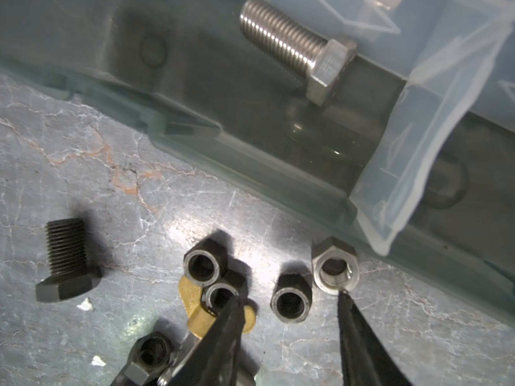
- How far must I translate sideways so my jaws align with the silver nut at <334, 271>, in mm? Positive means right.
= +24
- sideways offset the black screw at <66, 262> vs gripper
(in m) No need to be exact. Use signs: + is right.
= -0.13
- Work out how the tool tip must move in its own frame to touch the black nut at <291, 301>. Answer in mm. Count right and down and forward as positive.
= (-1, +23, +23)
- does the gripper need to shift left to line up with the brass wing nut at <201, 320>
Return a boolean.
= True
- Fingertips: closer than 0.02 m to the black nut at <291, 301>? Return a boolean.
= False
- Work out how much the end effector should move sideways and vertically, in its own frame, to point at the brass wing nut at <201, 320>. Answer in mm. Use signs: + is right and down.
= (-50, +28)
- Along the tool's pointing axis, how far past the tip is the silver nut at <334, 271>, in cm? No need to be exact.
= 3
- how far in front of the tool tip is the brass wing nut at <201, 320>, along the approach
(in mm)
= 15
